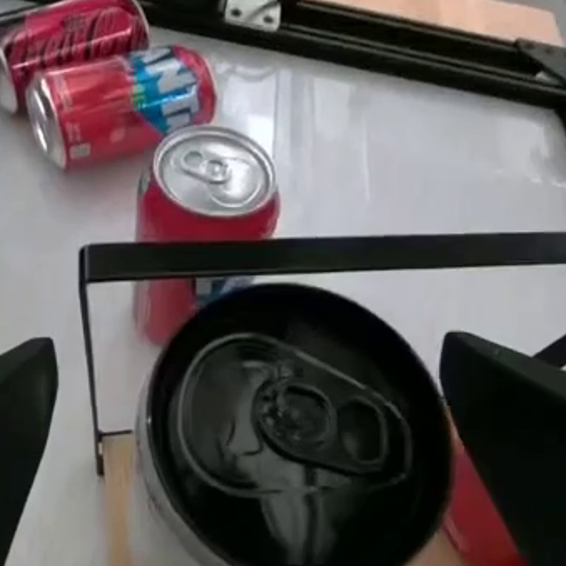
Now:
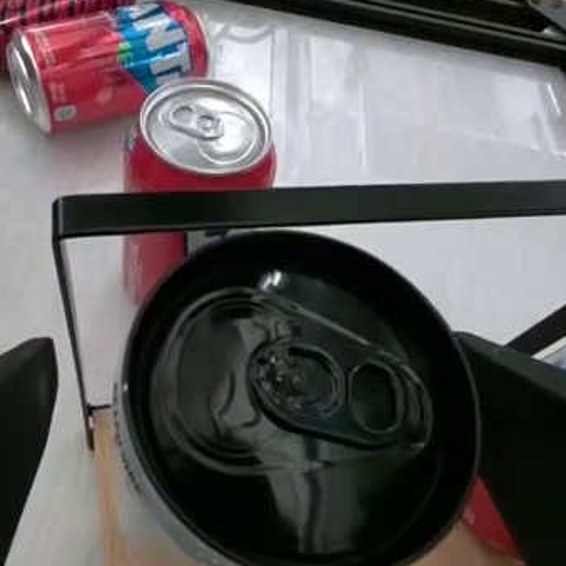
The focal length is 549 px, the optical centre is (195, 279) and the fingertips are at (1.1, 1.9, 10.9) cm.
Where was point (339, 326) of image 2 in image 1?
[334, 369]
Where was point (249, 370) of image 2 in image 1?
[254, 405]
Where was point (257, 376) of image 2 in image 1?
[261, 411]
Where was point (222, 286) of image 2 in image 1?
[232, 331]
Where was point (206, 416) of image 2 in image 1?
[214, 445]
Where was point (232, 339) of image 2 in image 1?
[240, 379]
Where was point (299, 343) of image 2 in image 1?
[298, 383]
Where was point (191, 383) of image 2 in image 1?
[202, 416]
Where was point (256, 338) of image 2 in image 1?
[260, 377]
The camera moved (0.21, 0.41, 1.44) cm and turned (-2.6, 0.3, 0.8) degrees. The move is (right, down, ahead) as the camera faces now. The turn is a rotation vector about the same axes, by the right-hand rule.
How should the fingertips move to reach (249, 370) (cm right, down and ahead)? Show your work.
Match in image 1: (254, 405)
Lens distortion: small
With the camera's turn undone = (254, 405) rotated by (2.6, -0.3, -0.8) degrees = (252, 378)
Parallax in y = 378 - 370 = 8 px, too small to triangulate
Depth by eye ≈ 9.3 cm
Right of the camera = (x - centre x) × depth / focal length = (249 - 195) × 9.3 / 549 = 0.9 cm
Down from the camera = (y - centre y) × depth / focal length = (370 - 279) × 9.3 / 549 = 1.5 cm
From the fingertips = (right, down, depth) - fingertips = (0.9, 1.5, 9.3) - (1.1, 1.9, 10.9) = (-0.2, -0.4, -1.6) cm
Between the fingers? yes
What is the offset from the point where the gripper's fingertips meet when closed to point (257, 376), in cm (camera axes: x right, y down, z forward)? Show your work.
Match in image 1: (261, 411)
Lens distortion: small
With the camera's turn undone = (261, 411) rotated by (2.6, -0.3, -0.8) degrees = (259, 384)
Parallax in y = 384 - 376 = 8 px, too small to triangulate
Depth by eye ≈ 9.2 cm
Right of the camera = (x - centre x) × depth / focal length = (257 - 195) × 9.2 / 549 = 1.0 cm
Down from the camera = (y - centre y) × depth / focal length = (376 - 279) × 9.2 / 549 = 1.6 cm
From the fingertips = (right, down, depth) - fingertips = (1.0, 1.6, 9.2) - (1.1, 1.9, 10.9) = (-0.1, -0.3, -1.7) cm
Between the fingers? yes
